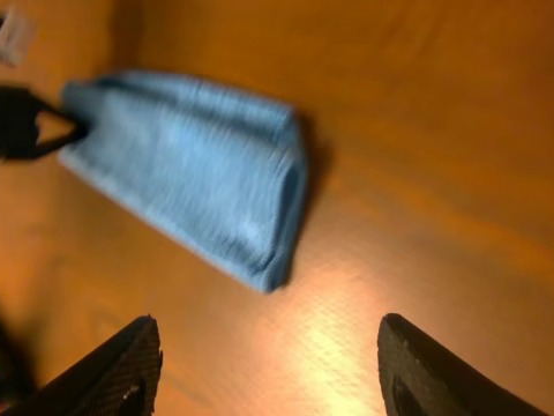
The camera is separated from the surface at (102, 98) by 34.7cm.
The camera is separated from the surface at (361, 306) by 20.7cm.
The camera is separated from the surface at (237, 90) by 26.5cm.
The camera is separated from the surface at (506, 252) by 16.7cm.
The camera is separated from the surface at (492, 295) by 17.0cm.
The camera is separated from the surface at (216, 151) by 26.5cm.
